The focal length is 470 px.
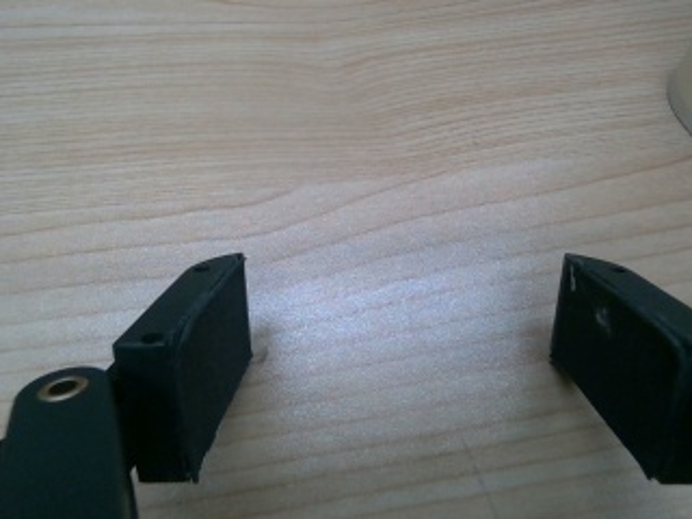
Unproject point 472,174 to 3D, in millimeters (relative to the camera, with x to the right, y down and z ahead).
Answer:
(35, -24, 129)

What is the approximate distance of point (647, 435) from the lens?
68 mm

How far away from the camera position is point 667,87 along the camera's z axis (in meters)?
0.144

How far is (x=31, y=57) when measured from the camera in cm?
15.5

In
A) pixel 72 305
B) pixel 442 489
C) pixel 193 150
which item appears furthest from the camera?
pixel 193 150

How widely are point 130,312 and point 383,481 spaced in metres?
0.068

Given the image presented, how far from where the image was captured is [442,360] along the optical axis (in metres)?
0.104

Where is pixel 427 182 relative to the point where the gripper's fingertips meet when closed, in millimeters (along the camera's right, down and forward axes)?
(10, -29, 15)

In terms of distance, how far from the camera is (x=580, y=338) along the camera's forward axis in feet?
0.272

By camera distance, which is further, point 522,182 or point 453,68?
point 453,68

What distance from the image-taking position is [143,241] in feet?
0.394

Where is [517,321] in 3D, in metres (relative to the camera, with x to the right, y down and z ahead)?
(0.040, 0.014, 0.108)

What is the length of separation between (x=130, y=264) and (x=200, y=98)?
5.9cm

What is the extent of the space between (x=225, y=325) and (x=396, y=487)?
4.7cm

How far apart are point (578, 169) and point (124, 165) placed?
127 mm

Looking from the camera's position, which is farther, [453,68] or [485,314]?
[453,68]

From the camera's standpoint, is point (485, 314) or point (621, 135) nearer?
point (485, 314)

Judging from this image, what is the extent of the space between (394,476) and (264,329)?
1.65 inches

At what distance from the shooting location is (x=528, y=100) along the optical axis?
0.469 ft

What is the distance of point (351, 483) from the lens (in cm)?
9.2

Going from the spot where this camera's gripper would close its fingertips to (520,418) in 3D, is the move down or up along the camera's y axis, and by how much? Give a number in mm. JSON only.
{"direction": "down", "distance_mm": 26}

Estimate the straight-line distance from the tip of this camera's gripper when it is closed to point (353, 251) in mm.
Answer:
14

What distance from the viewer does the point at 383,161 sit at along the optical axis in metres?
0.132

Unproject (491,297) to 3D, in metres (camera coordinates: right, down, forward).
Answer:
(0.035, 0.009, 0.111)

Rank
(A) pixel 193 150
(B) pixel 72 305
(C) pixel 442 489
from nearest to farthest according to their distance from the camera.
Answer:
1. (C) pixel 442 489
2. (B) pixel 72 305
3. (A) pixel 193 150

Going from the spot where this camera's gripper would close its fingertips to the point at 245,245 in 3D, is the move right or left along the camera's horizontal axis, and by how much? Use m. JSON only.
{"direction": "left", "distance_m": 0.037}

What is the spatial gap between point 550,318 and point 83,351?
10.7cm
